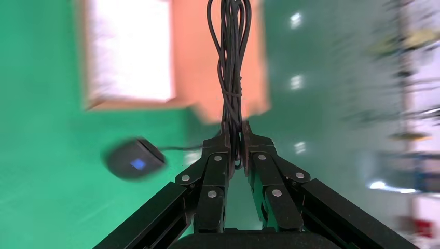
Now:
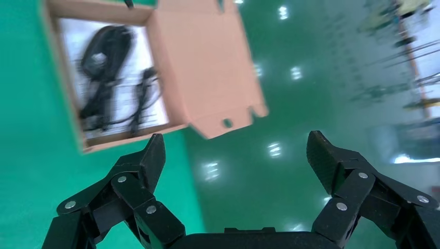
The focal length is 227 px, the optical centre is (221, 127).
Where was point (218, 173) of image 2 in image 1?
hidden
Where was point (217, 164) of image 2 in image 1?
hidden
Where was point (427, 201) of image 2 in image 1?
on the gripper
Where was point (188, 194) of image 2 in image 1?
hidden
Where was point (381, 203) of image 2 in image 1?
on the gripper
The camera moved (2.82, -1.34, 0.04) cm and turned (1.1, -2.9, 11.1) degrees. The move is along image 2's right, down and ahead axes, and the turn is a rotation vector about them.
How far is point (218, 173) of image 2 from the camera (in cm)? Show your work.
Same point in image 1: hidden, so can't triangulate
Estimated depth ≈ 57.1 cm
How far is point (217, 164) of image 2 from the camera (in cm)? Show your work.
Same point in image 1: hidden, so can't triangulate
Estimated depth ≈ 57.5 cm
